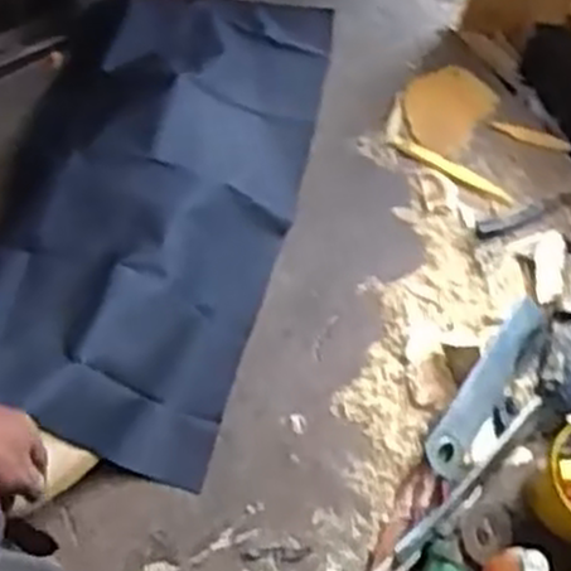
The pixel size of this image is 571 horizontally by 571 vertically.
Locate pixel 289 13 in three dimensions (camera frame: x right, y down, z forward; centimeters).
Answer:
(0.8, -51.7, 178.1)

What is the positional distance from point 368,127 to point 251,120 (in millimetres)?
208

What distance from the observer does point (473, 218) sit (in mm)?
1647

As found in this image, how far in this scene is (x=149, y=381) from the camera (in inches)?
57.25

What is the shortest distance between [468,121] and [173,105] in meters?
0.55

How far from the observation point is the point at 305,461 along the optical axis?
4.856ft

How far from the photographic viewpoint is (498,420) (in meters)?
1.50

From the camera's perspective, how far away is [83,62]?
1.63 meters

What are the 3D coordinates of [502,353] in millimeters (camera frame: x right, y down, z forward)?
(334, 101, 1530)

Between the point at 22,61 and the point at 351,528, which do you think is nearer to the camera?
the point at 351,528

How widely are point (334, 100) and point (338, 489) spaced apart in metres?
0.67

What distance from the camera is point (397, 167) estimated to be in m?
1.68

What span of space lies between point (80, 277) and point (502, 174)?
0.76 m

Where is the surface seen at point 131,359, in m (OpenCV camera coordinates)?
(-0.225, 0.105, 1.434)

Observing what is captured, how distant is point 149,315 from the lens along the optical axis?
1.45m

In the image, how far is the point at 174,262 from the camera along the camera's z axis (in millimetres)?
1472

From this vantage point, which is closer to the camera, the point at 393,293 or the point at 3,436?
the point at 3,436

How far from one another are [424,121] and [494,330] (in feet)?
1.35

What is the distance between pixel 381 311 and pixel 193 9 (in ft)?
2.12

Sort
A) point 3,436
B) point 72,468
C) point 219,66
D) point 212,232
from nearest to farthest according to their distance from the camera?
1. point 3,436
2. point 72,468
3. point 212,232
4. point 219,66

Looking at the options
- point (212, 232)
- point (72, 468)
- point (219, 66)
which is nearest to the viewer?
point (72, 468)

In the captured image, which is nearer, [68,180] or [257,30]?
[68,180]

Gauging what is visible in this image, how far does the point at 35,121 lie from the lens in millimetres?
1582
